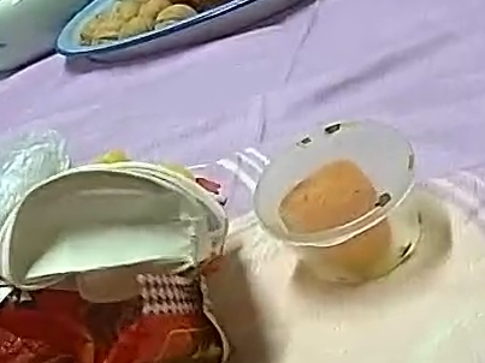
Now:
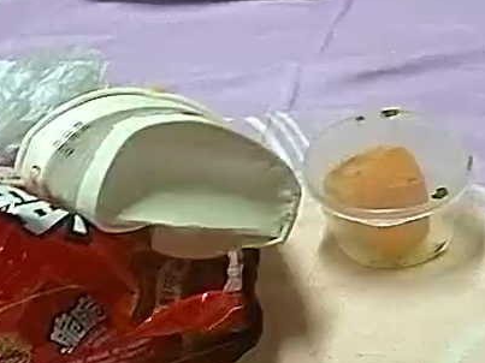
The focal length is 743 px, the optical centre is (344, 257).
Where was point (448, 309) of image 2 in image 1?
[417, 311]
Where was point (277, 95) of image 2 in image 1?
[247, 132]
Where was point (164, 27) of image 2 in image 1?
[143, 85]
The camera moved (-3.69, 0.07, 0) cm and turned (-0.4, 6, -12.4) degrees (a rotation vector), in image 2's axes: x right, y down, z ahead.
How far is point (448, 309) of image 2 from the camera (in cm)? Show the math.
Same point in image 1: (417, 311)
Lens distortion: small
Without the rotation = (417, 311) rotated by (0.4, -6, 12.4) degrees = (327, 312)
Parallax in x = 327 - 448 = -121 px
Pixels from centre = 327 - 344 = -17 px
Depth = (focal length · move right - pixels from centre · move ahead) / parallax = (743 · (-3.69) - (-17) · 0) / (-121) = (-2741.67 - 0) / (-121) = -2741.67 / (-121) = 22.7 cm
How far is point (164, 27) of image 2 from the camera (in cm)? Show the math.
Same point in image 1: (143, 85)
Lens distortion: too large to triangulate
Depth ≈ 46.0 cm
